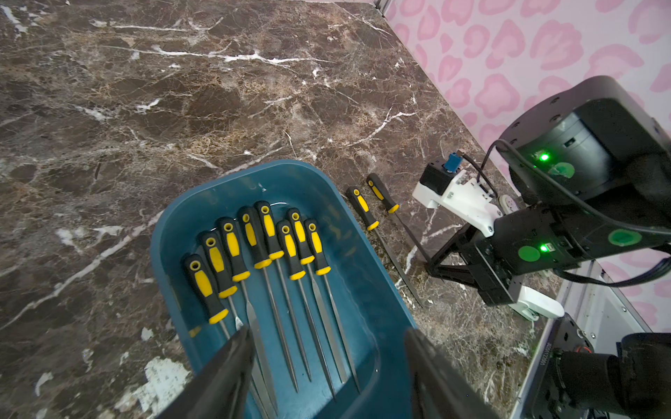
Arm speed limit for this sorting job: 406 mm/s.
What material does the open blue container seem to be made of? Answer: Plastic
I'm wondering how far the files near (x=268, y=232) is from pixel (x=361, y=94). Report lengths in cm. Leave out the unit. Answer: 31.1
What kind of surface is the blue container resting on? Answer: A brown marble-patterned tabletop
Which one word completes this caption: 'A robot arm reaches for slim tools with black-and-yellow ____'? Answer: Handles
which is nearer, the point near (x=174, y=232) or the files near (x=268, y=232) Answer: point near (x=174, y=232)
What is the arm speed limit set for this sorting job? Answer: The arm speed limit is 406 mm/s.
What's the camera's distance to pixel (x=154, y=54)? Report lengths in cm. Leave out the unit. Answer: 30.1
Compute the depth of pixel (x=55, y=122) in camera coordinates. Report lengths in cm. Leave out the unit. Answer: 23.1
